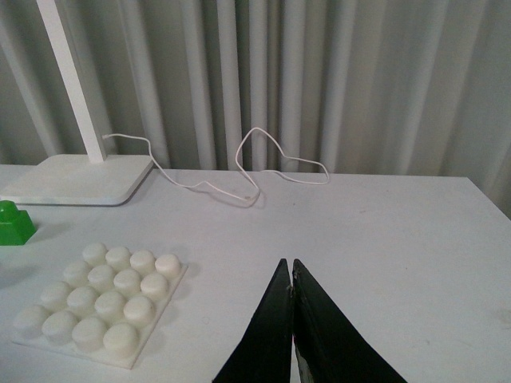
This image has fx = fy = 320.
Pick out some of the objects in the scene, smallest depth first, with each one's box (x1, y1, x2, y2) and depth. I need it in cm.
1. white egg tray: [12, 243, 188, 369]; 30.4 cm
2. green plastic block: [0, 200, 36, 246]; 41.3 cm
3. white desk lamp: [0, 0, 153, 205]; 54.6 cm
4. gray curtain: [0, 0, 511, 216]; 55.0 cm

